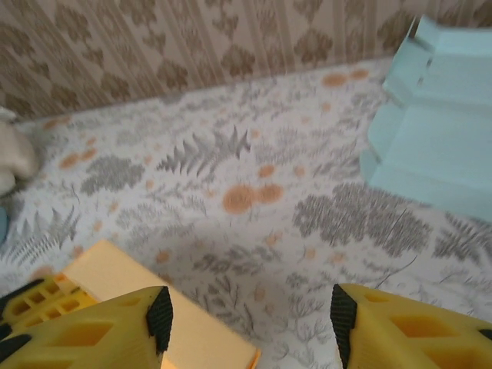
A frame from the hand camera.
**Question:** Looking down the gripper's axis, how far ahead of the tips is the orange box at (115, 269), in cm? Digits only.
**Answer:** 10.6

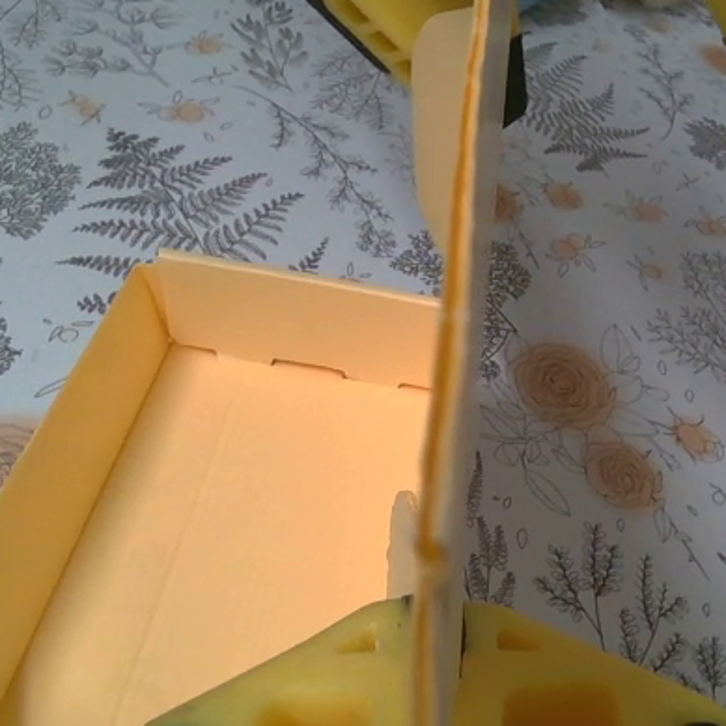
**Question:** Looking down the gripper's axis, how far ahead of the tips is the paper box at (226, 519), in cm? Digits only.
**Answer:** 10.8

